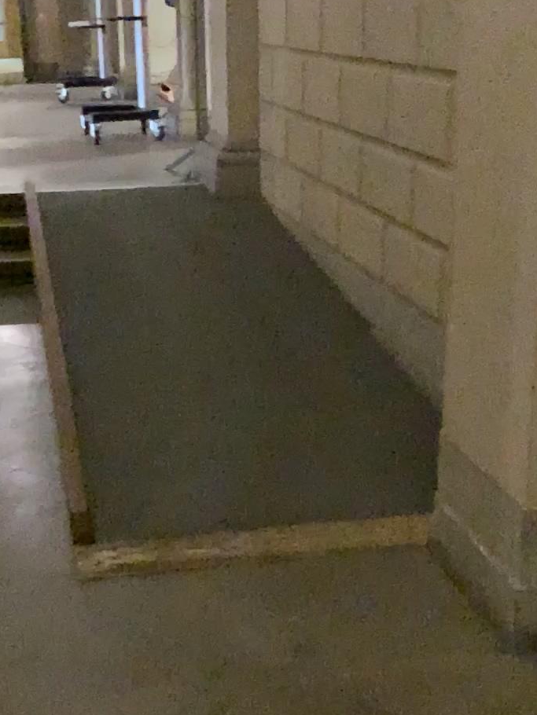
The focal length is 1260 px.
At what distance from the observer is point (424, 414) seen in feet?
14.1

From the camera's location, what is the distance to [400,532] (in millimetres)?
3447

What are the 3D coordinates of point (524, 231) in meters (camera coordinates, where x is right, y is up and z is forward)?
(0.56, 0.27, 2.82)

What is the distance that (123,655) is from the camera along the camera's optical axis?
2842 millimetres

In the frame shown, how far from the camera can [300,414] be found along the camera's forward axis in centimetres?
425

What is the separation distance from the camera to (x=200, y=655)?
2.84 meters

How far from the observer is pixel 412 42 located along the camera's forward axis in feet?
14.5

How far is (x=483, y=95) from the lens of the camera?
9.39 ft

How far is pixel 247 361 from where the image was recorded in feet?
15.4

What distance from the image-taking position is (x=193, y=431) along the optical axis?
409 centimetres
